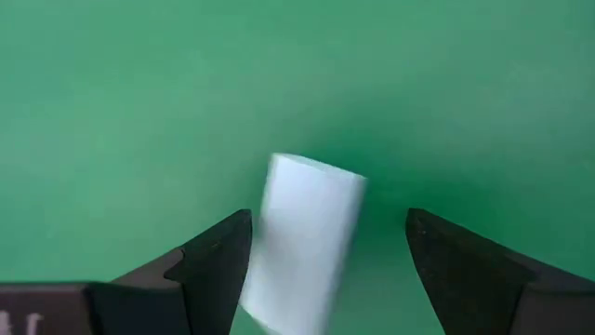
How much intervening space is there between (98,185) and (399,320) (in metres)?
0.137

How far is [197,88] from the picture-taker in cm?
11.5

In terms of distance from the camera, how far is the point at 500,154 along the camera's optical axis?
0.097m

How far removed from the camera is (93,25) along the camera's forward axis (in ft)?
0.396

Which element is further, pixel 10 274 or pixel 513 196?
pixel 10 274

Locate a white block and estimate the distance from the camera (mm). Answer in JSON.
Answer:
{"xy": [307, 228], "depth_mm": 98}

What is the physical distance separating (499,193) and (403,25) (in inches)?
2.51

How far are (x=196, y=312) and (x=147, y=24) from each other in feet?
0.355

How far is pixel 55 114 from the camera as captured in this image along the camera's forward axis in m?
0.131

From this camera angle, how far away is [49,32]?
12.5cm

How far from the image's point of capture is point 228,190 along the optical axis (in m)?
0.119

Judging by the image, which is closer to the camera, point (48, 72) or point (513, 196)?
point (513, 196)

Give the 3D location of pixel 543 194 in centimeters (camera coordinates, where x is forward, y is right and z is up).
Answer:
(9.6, 7.9, -0.8)

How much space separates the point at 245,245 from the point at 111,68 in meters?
0.093

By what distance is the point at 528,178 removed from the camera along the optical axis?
96 mm

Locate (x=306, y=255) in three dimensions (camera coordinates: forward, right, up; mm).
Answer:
(98, 2, -28)

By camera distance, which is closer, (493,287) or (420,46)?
(493,287)

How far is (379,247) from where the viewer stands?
4.31 inches
